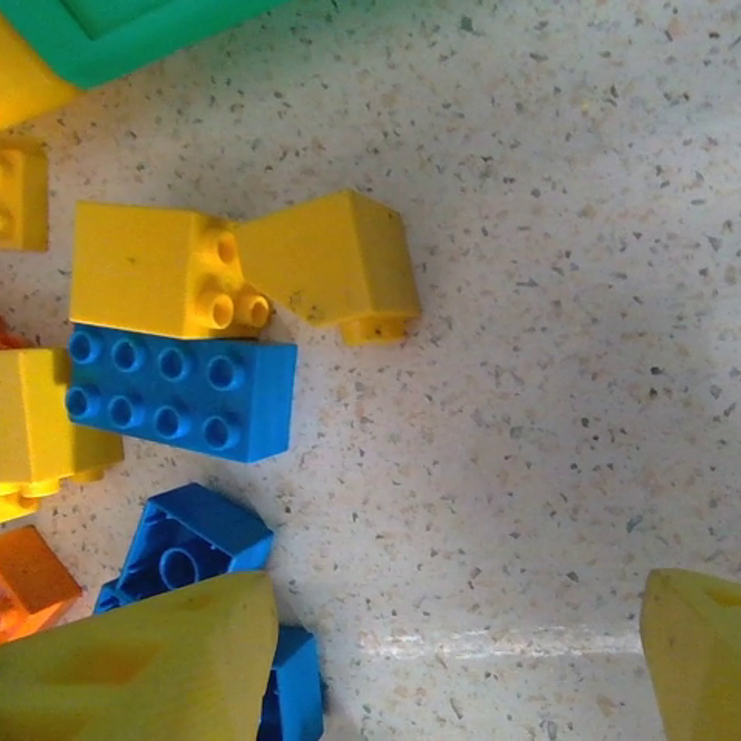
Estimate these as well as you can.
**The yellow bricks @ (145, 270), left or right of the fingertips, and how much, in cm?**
7.8 cm left, roughly.

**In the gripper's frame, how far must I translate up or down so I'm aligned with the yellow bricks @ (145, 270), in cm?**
It's 2.9 cm up in the gripper's frame.

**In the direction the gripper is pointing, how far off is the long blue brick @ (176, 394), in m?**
Approximately 0.077 m.

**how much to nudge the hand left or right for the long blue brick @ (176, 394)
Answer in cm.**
Around 7.6 cm left.

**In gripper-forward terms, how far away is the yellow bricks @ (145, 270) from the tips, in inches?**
3.1 in forward.

